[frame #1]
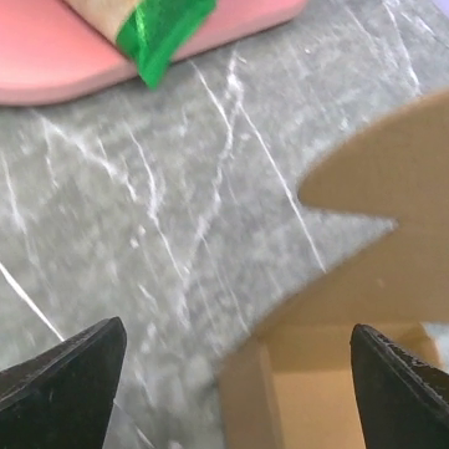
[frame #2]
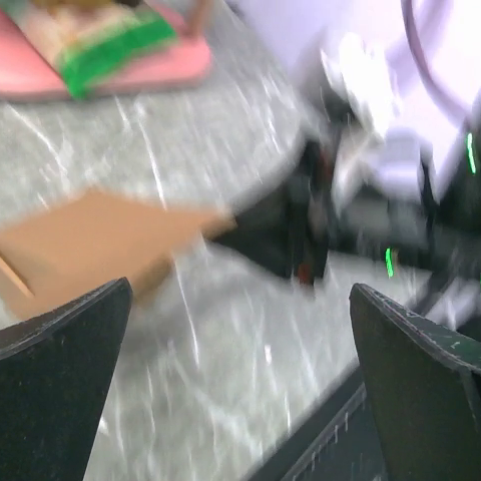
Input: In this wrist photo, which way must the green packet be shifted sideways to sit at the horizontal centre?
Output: right
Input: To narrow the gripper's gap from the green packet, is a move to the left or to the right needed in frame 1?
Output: left
